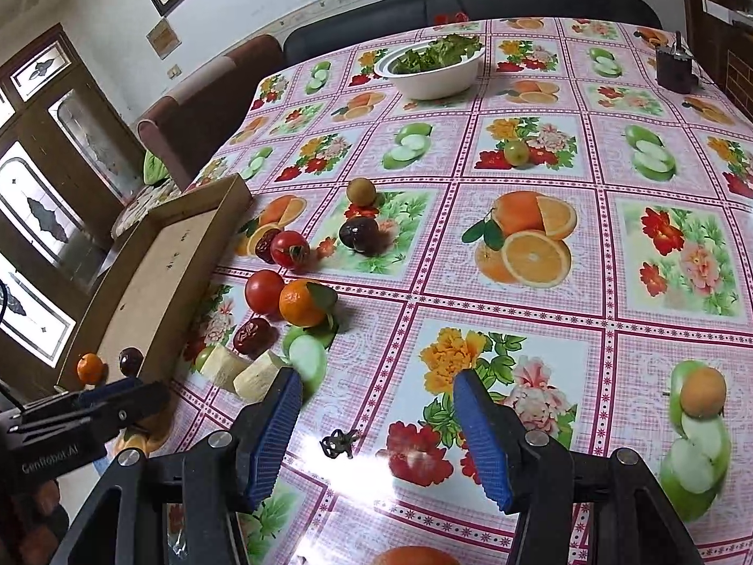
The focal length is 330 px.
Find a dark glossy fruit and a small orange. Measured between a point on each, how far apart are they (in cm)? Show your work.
Dark glossy fruit: pixel (359, 233), depth ≈ 23.8 cm
Small orange: pixel (296, 306), depth ≈ 20.3 cm
Difference across the image ≈ 6.3 cm
Depth difference = 23.8 - 20.3 = 3.5 cm
Total distance = √(difference across the image² + depth difference²) = √(6.3² + 3.5²) = 7.2 cm
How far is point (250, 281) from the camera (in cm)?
23.8
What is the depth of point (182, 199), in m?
0.395
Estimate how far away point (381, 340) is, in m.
0.199
